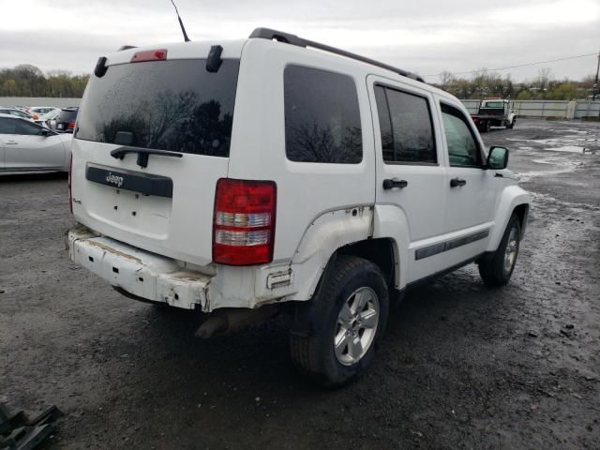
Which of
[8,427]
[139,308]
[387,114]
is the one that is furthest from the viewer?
[139,308]

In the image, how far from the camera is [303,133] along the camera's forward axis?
2.56 m

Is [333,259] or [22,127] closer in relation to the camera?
[333,259]

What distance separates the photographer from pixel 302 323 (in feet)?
9.03

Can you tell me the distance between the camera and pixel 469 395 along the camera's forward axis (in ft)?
9.95

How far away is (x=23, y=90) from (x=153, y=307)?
7183 cm

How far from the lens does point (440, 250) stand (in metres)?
3.79

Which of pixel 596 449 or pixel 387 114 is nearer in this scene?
pixel 596 449

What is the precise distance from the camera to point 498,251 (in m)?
4.83

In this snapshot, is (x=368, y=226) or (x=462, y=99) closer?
(x=368, y=226)

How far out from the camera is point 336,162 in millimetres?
2740

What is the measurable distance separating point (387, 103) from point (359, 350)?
1.66 meters

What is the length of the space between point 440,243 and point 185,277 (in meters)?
2.16

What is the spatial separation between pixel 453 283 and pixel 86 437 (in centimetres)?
397

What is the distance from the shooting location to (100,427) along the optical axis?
259cm

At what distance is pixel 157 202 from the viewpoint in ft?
8.68

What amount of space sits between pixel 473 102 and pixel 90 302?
56.7 metres

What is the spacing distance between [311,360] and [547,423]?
144 cm

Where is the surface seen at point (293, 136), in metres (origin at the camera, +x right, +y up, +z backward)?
(-0.03, 0.47, -2.50)

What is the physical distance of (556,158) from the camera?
18469mm

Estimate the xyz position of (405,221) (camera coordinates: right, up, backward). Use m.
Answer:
(0.74, 0.02, -3.31)

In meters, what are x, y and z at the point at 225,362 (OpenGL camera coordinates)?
(-0.52, -0.96, -3.31)

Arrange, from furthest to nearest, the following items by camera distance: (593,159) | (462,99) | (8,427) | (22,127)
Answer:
(462,99) → (593,159) → (22,127) → (8,427)
